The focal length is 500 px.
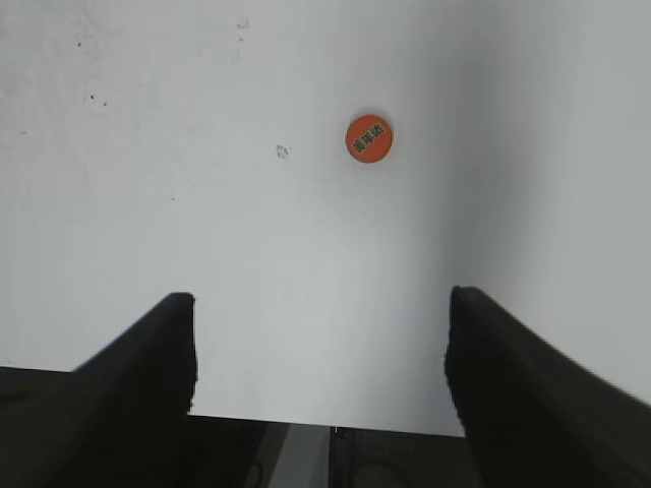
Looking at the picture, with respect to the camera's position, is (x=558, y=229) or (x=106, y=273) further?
(x=106, y=273)

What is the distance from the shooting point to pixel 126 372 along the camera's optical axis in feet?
0.274

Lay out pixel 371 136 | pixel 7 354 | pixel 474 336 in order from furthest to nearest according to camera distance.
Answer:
1. pixel 7 354
2. pixel 371 136
3. pixel 474 336

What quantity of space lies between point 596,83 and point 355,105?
14.1cm

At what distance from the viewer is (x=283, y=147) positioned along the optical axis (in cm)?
32.0

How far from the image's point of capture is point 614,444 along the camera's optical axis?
6.2 cm

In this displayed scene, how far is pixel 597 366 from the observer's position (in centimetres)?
31.2

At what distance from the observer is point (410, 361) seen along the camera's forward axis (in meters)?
0.326

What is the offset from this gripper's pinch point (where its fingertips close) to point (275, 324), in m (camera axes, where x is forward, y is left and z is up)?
(0.213, 0.034, -0.041)

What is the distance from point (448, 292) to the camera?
31.8 centimetres

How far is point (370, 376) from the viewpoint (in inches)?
13.00

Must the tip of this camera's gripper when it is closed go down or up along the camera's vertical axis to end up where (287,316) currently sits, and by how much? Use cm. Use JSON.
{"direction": "down", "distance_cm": 3.5}

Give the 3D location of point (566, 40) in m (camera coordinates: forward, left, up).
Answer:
(0.294, -0.139, 0.108)

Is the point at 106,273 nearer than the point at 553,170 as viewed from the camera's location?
No

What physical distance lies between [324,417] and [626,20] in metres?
0.305

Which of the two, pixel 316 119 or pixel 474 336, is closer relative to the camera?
pixel 474 336

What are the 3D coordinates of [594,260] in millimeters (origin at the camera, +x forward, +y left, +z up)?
(305, -162, -21)

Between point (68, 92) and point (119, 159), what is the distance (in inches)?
2.17

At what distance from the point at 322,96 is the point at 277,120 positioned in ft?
0.108

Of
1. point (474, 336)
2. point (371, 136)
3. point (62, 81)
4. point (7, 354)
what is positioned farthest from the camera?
point (7, 354)

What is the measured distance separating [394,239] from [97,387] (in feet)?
0.828

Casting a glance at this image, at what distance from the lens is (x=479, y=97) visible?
0.993 feet

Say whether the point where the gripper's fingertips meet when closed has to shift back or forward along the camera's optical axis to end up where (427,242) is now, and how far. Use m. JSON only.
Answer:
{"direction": "forward", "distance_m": 0.195}

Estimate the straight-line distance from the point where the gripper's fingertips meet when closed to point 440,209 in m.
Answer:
0.208

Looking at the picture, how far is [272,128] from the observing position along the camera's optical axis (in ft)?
1.049

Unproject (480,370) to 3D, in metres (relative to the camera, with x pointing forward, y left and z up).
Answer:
(0.099, -0.030, -0.029)

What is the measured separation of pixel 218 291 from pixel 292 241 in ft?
0.202
